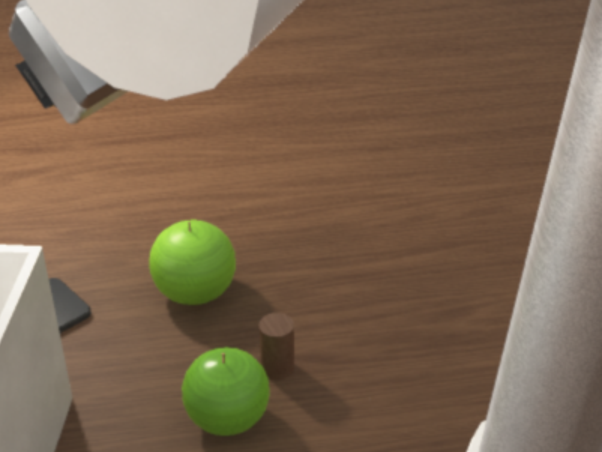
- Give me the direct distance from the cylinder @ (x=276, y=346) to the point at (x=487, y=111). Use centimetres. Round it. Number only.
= 53
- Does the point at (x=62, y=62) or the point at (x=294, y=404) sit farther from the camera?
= point at (x=294, y=404)
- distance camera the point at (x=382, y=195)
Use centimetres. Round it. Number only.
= 111
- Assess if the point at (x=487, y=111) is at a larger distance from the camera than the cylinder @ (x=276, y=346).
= yes
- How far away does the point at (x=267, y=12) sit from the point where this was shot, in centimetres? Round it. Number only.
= 32
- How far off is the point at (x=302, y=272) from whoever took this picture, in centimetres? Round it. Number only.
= 101
